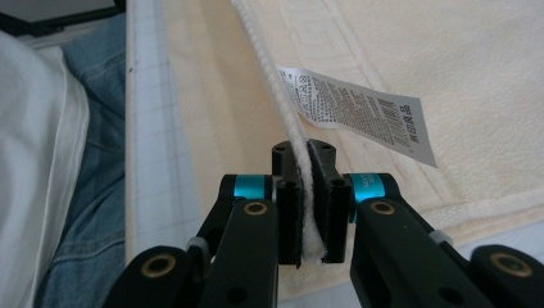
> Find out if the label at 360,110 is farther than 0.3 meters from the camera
No.
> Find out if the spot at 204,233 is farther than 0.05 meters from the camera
Yes.
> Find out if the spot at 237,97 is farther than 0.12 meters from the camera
Yes.
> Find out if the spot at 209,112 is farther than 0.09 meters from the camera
Yes.
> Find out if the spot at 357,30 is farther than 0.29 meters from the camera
No.
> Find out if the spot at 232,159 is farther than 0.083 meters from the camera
Yes.
